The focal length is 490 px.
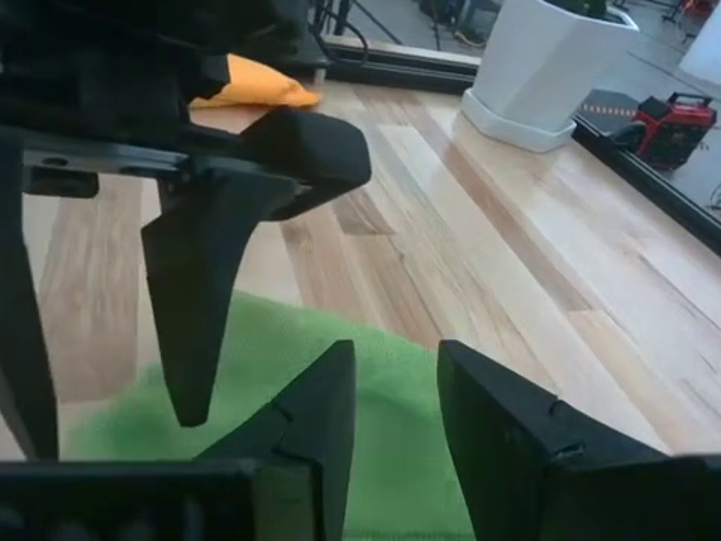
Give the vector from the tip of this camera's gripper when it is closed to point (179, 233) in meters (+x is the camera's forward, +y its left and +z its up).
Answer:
(0.045, 0.067, 0.031)

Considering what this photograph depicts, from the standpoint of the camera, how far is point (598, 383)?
0.284 meters

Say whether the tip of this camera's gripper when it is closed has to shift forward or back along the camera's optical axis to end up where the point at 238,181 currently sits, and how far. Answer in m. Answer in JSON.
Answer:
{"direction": "forward", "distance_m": 0.035}

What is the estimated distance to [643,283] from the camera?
0.381m

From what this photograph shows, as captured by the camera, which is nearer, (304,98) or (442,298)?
(442,298)

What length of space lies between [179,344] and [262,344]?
0.102 meters

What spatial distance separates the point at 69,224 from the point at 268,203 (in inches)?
7.43

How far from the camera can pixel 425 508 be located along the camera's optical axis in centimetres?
20.1

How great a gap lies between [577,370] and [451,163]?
243 millimetres

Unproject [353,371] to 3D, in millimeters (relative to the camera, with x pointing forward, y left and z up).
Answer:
(94, 1, -20)

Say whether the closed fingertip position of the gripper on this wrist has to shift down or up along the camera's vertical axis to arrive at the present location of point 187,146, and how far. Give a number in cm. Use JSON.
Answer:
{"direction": "up", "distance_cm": 5.7}

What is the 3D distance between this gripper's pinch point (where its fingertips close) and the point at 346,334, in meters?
0.157

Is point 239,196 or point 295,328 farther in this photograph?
point 295,328

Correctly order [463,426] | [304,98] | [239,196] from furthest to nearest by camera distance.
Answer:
[304,98]
[239,196]
[463,426]

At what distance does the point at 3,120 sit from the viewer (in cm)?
11.1

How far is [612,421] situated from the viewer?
264 mm

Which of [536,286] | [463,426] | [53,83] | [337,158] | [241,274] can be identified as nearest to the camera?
[463,426]

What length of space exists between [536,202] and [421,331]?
0.226 meters

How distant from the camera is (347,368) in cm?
8.8

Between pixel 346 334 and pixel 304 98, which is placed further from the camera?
pixel 304 98

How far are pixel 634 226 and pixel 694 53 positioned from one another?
17.127 feet

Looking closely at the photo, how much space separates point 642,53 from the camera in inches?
193.01

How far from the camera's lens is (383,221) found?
14.19 inches

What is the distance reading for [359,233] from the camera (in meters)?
0.341

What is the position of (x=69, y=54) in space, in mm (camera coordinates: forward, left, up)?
(118, 72, 53)

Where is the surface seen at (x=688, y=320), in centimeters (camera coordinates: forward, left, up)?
(35.5, -23.9, -3.7)
